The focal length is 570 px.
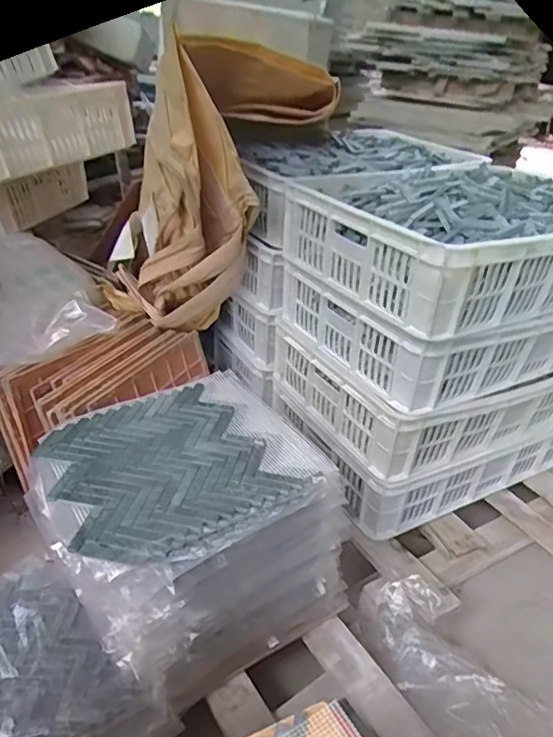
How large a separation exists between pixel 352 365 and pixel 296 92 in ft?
1.61

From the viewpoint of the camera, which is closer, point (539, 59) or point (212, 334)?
point (212, 334)

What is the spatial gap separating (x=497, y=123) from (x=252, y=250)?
131.2cm

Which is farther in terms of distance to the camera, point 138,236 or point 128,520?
point 138,236

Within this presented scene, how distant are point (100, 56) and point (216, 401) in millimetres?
836

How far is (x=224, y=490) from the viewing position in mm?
723

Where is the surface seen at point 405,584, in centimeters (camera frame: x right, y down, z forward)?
(22.1, 37.2, 97.4)

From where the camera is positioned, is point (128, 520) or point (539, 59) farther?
point (539, 59)

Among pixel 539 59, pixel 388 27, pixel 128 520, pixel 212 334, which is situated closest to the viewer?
pixel 128 520

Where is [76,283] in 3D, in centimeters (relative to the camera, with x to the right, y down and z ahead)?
(-39.3, -16.8, 111.6)

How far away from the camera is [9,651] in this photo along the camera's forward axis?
0.78m

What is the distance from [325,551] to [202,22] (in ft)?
3.35

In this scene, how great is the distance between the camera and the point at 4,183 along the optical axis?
0.90m

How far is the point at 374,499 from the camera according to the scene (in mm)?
1019

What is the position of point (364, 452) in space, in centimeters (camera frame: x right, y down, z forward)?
(15.7, 15.0, 101.1)

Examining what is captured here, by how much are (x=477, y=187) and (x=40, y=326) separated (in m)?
0.74

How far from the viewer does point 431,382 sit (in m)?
0.87

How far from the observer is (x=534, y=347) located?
3.081ft

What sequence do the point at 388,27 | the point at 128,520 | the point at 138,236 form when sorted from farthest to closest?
1. the point at 388,27
2. the point at 138,236
3. the point at 128,520

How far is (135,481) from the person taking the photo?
2.380 feet

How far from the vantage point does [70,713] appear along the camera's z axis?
72.9 cm

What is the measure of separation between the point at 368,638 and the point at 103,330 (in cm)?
71.5

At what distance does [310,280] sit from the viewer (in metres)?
0.99
